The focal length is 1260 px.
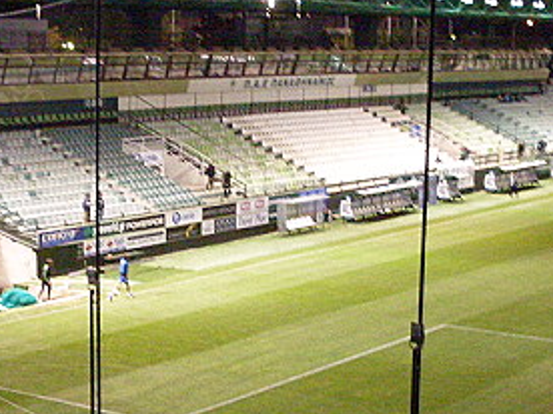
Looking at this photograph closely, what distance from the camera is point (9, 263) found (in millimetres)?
38907

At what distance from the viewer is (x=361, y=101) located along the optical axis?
70.4 metres

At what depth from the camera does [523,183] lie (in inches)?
2574

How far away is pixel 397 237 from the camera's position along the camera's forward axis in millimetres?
48311

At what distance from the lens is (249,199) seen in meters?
48.4

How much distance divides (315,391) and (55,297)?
41.9 ft

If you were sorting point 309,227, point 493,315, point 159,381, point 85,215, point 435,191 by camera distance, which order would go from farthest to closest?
point 435,191
point 309,227
point 85,215
point 493,315
point 159,381

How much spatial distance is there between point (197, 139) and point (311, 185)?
5.36 meters

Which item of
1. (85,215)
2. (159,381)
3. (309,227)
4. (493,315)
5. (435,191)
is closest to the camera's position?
(159,381)

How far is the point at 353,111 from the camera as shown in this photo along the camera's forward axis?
2696 inches

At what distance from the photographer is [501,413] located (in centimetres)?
2438

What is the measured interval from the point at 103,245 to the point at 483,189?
96.0 ft

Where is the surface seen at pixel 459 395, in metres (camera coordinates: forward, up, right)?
(25.73, -3.83, 3.72)

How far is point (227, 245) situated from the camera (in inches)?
1824

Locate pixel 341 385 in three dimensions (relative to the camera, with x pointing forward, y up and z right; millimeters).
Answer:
(26520, -3749, 1365)

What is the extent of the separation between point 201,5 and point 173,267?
23715 millimetres

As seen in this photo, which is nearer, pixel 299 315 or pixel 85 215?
pixel 299 315

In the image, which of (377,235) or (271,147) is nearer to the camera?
(377,235)

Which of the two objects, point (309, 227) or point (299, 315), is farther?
point (309, 227)

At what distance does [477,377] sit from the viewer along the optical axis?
88.9ft

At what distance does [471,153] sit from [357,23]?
1455cm

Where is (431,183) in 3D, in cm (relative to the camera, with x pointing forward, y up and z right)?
(5719, 108, 700)

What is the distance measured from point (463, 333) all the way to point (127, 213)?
1676 cm
